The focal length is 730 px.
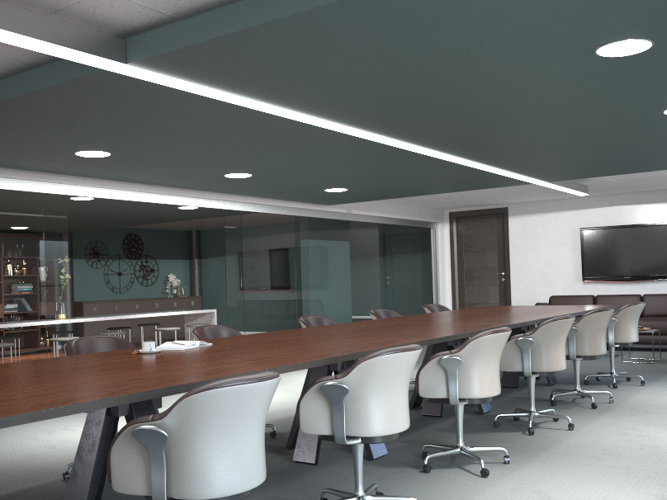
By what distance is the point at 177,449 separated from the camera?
217 cm

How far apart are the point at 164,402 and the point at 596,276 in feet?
23.2

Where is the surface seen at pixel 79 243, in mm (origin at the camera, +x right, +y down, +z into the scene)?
(-4665, -113, 13406)

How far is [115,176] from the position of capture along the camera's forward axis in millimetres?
6468

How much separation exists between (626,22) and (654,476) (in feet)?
7.30

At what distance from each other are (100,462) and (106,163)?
11.1 feet

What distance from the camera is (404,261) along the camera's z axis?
1146 centimetres

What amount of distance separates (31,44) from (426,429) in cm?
346

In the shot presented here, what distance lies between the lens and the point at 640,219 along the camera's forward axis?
10.7 meters

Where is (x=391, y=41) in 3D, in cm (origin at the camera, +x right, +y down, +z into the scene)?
(24, -87, 309)

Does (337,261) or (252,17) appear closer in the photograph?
(252,17)

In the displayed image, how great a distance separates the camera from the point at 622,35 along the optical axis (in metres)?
3.12

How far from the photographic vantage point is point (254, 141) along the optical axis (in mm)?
5122

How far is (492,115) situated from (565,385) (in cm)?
326

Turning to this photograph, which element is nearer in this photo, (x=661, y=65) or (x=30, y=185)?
(x=661, y=65)

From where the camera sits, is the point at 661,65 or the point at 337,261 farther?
the point at 337,261

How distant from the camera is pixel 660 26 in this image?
9.93 ft

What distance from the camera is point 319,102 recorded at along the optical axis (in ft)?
13.4

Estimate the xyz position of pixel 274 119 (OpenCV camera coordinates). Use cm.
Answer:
(-36, -79, 445)

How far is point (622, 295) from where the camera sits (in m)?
10.1

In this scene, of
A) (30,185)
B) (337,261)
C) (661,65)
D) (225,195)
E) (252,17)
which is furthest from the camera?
(337,261)

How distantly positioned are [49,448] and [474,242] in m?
8.70

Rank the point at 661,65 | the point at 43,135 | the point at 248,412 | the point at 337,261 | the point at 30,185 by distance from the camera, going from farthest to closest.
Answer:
the point at 337,261
the point at 30,185
the point at 43,135
the point at 661,65
the point at 248,412
